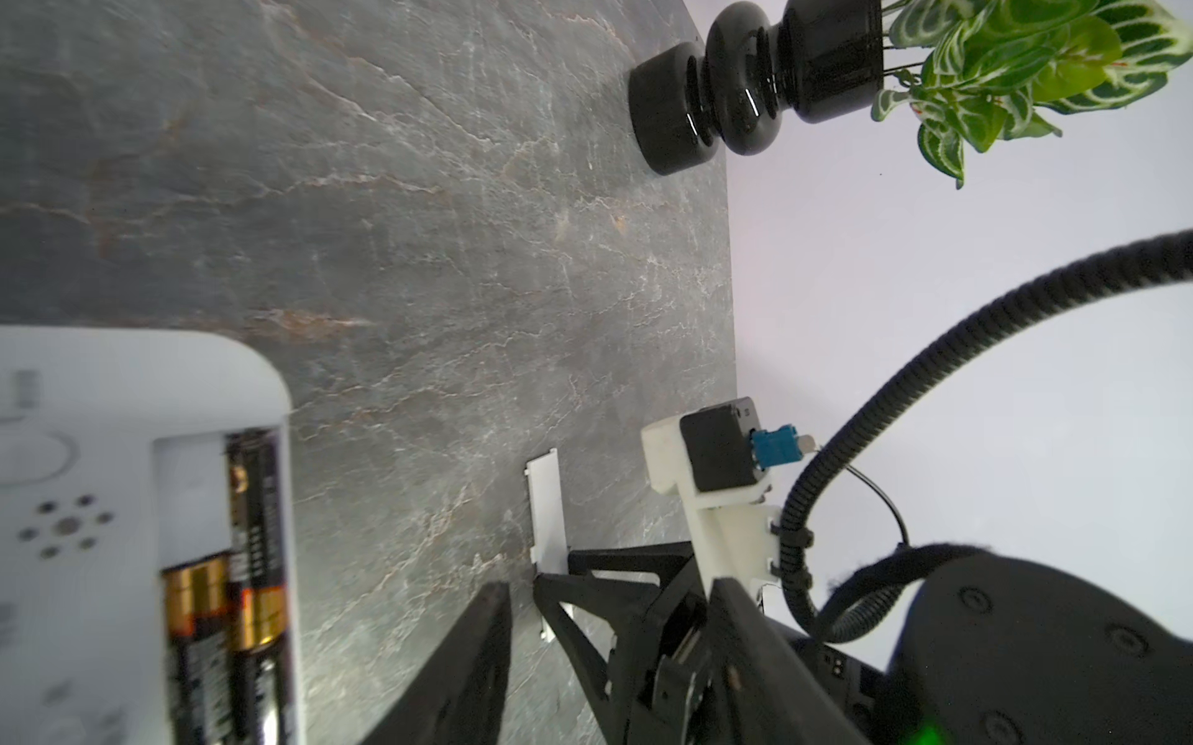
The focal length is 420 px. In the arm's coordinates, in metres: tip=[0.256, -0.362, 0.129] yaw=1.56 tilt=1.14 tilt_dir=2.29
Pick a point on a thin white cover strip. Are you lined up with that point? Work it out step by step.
Thin white cover strip: at (545, 504)
Spot straight below the gripper: (345, 546)
Error right in the image ≈ 0.107 m
Error up in the image ≈ 0.004 m
Image right, in the arm's axes = (cos(yaw), sin(yaw)) = (cos(1.56), sin(1.56)) = (0.011, 1.000)
Image up, in the arm's axes = (-sin(yaw), cos(yaw)) = (-1.000, 0.011)
Move = error right × image right + error up × image up = 0.107 × (0.011, 1.000) + 0.004 × (-1.000, 0.011) = (-0.003, 0.107) m
Target = tip + move = (0.256, -0.362) + (-0.003, 0.107) = (0.253, -0.255) m
Distance to move = √((-0.003)² + 0.107²) = 0.107 m
Lined up (within 0.02 m)? 0.107 ≥ 0.02, so no
